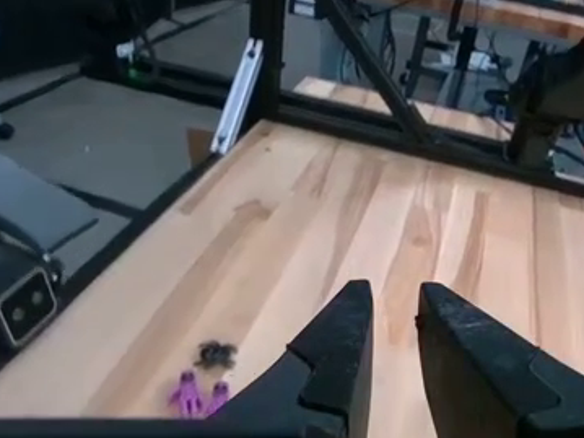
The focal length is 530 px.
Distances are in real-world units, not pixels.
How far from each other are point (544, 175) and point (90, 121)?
2325 millimetres

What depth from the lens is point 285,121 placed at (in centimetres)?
72.7

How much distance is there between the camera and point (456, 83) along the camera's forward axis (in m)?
2.779

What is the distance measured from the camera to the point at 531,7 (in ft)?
4.831

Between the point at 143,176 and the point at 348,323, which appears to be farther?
the point at 143,176

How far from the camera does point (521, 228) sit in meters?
0.567

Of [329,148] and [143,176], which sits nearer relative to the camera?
[329,148]

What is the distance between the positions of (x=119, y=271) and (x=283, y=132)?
0.318 m

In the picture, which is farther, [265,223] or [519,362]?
[265,223]

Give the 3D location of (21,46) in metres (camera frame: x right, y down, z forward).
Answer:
(-1.272, -0.820, 2.676)

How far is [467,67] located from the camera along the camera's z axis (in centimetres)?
290.6

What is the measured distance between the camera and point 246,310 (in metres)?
0.444

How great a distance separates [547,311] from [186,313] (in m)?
0.318

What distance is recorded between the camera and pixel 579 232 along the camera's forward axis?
57.2cm

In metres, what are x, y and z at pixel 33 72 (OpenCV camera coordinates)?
(-1.294, -0.740, 2.839)

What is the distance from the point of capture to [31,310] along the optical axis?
39.5cm

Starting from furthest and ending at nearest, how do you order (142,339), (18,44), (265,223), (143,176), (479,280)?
(18,44)
(143,176)
(265,223)
(479,280)
(142,339)

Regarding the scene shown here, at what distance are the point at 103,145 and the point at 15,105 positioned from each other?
0.579 meters

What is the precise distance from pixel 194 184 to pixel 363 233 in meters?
0.193

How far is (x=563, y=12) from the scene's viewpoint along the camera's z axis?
4.811 ft

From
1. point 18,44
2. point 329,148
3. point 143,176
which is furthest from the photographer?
point 18,44

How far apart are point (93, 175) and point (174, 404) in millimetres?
1978

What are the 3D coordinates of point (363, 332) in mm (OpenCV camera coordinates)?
(11, 17, 80)
